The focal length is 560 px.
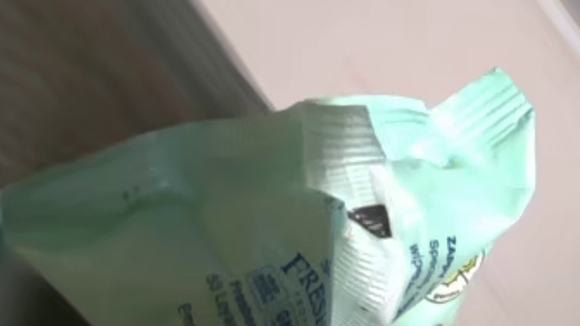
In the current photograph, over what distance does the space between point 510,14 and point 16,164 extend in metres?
0.44

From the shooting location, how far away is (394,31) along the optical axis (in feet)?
1.88

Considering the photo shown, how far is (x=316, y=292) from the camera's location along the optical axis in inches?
2.75

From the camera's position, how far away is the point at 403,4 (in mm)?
559

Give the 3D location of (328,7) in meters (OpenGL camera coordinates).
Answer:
(0.039, 0.161, -0.596)

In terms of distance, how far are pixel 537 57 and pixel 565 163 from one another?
107 mm

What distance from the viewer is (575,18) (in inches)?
19.87

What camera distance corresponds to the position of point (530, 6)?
509 mm

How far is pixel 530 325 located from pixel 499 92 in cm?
60.2

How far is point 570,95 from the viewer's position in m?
0.52

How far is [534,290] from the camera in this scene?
0.62 m

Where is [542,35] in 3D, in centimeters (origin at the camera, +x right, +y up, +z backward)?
(22.4, 11.3, -51.3)

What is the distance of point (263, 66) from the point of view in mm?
664

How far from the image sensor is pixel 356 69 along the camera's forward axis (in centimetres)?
61.1

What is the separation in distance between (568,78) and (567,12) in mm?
57

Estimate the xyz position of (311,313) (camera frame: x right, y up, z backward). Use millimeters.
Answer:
(3, -19, -68)
